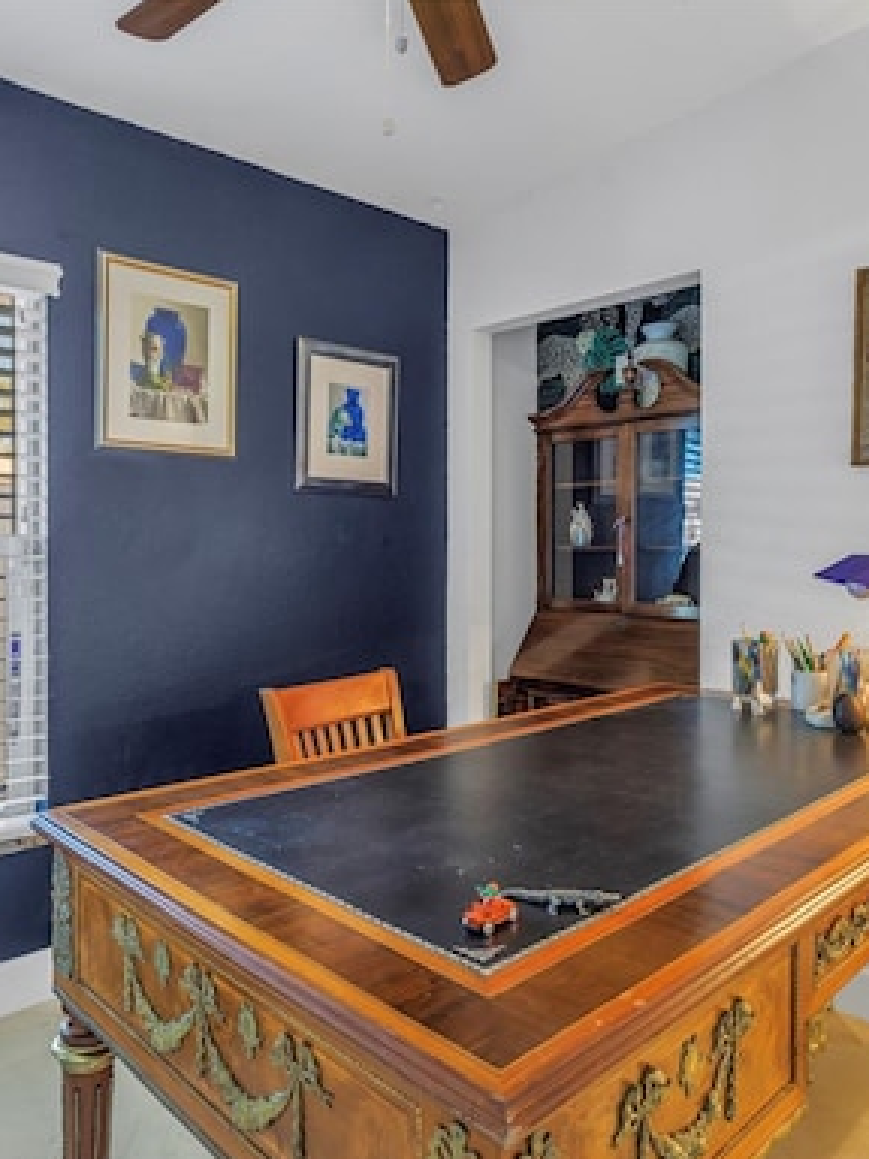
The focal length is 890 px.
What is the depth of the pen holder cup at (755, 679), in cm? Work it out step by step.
Edges: (755, 634), (757, 715)
Physical size: about 19.8 cm
Size in pixels = sqrt((757 - 755)^2 + (715 - 634)^2) = 81 px
Distance from the camera = focal length * physical size / size in pixels = 890 * 19.8 / 81 = 217.6 cm
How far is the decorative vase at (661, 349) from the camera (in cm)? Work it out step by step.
Edges: (632, 351), (691, 350)
Physical size: about 22.0 cm
Size in pixels = sqrt((691 - 632)^2 + (351 - 350)^2) = 59 px
Distance from the camera = focal length * physical size / size in pixels = 890 * 22.0 / 59 = 331.9 cm
